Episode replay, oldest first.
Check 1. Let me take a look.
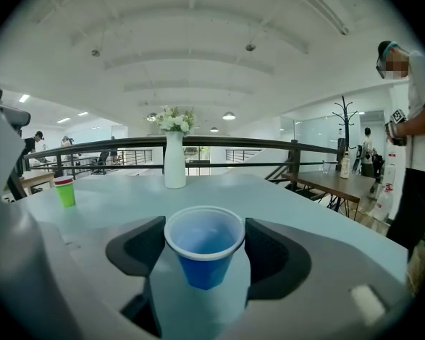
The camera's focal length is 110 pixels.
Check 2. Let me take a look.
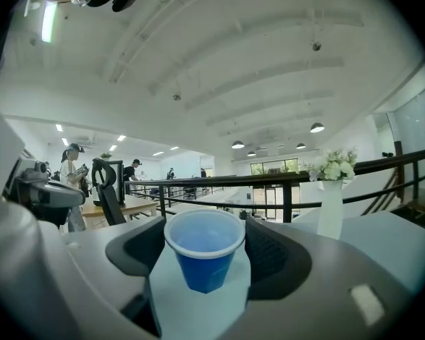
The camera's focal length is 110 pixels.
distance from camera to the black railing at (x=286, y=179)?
Around 67.3cm.
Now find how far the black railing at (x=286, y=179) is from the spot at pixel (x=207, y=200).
About 429.2cm.
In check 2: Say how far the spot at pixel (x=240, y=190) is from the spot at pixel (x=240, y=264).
That's roughly 805.1cm.
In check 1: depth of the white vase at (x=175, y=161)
Depth: 45.0cm.
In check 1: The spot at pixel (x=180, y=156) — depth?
It's roughly 45.6cm from the lens.
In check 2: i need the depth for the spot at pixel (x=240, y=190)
Somewhere near 799.7cm.
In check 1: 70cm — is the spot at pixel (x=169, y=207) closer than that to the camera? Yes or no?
Yes
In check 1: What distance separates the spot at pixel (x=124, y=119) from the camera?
409.4cm, roughly.
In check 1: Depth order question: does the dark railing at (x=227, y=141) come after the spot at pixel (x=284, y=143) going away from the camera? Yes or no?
No
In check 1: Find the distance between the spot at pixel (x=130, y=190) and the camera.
I'd say 40.9cm.
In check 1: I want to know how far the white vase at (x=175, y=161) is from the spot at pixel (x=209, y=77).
approx 451.9cm
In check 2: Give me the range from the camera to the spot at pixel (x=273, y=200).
Maybe 733.8cm.
